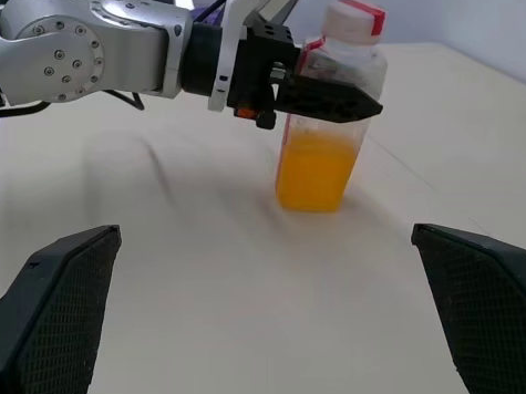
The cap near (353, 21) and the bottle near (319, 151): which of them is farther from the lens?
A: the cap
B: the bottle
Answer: B: the bottle
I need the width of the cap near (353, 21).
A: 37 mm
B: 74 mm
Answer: A: 37 mm
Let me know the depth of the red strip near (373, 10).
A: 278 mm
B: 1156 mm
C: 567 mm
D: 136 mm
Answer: A: 278 mm
